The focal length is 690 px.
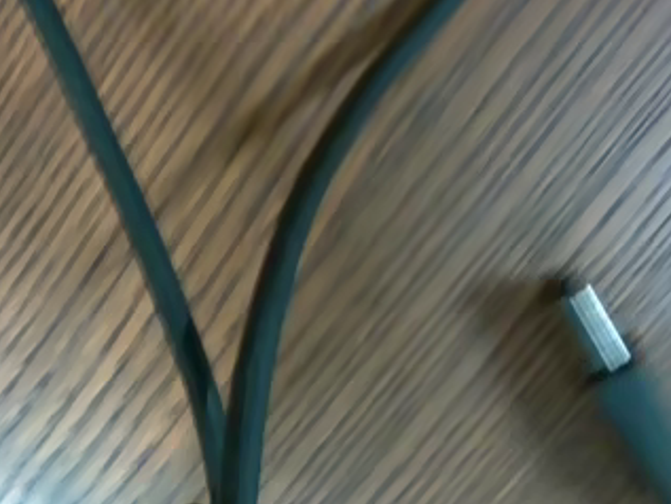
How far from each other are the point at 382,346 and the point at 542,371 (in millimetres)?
26

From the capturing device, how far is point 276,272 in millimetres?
106

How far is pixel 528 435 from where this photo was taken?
0.116m

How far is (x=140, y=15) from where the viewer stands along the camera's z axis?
0.106 meters

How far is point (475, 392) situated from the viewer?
0.376ft

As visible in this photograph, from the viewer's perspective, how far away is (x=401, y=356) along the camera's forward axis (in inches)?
4.45

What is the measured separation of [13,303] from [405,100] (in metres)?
0.071

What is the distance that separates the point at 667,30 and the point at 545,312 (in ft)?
0.153

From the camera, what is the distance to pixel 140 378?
0.109m

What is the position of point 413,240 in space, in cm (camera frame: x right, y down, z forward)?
(1.2, -0.2, 11.2)

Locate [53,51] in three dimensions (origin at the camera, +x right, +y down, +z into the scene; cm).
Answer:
(-4.5, -3.2, 10.5)

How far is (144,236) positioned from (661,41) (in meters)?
0.085

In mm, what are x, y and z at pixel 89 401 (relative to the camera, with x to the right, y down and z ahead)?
(-41, 25, 109)

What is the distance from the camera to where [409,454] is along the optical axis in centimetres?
11.4

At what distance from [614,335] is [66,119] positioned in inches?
3.68

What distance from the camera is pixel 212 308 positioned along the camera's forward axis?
4.32 inches

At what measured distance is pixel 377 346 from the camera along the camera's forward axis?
0.113 metres

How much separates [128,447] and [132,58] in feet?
0.208
